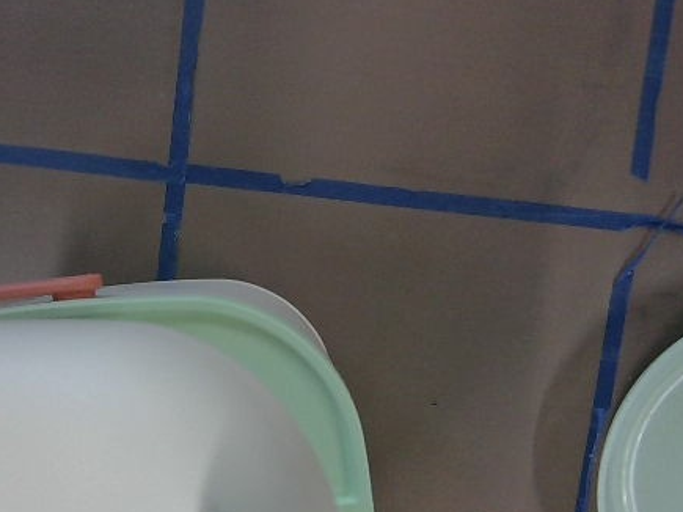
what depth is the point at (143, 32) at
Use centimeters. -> It's about 38.1 cm away.
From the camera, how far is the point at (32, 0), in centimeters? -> Its depth is about 37.6 cm.
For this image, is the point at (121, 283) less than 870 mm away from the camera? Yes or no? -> Yes
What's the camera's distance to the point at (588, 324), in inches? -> 16.0 in from the camera.
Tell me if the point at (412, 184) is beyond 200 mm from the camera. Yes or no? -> Yes
